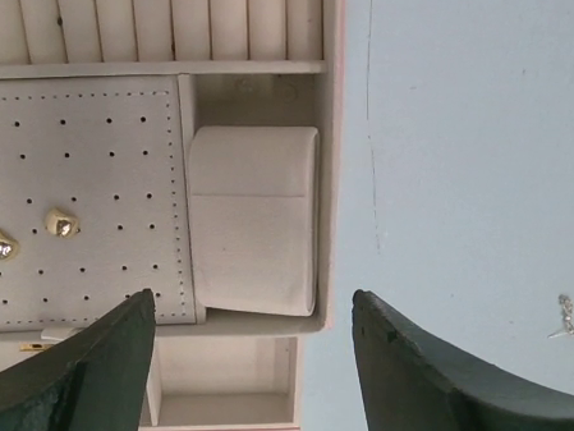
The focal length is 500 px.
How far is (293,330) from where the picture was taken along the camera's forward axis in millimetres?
199

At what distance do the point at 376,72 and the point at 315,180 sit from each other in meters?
0.09

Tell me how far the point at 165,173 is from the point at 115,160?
0.02m

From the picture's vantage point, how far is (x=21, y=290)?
7.44 inches

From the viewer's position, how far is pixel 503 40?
0.26 metres

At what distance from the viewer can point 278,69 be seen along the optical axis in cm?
17.6

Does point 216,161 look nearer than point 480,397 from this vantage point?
No

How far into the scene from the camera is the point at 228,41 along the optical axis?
18.1 centimetres

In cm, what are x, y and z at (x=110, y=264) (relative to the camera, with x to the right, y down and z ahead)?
(-6.9, 1.9, 19.1)

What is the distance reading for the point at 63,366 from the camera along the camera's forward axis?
0.288 feet

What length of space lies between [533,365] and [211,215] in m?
0.24

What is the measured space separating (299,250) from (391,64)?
11.4 cm

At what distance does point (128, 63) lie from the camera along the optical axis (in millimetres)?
172

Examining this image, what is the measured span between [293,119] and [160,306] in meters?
0.10

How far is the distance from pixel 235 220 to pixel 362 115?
0.10m

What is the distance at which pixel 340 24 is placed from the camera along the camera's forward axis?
167 millimetres

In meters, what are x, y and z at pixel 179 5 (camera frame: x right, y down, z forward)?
(-0.038, -0.073, 0.176)

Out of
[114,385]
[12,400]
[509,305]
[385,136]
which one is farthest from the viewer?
[509,305]

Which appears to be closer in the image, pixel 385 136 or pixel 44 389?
pixel 44 389

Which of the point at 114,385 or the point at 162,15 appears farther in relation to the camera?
the point at 162,15

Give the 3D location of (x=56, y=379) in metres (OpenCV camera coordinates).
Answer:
(-0.040, 0.028, 0.082)

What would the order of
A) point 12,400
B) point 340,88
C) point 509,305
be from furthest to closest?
point 509,305, point 340,88, point 12,400

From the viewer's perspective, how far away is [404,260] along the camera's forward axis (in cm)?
28.6
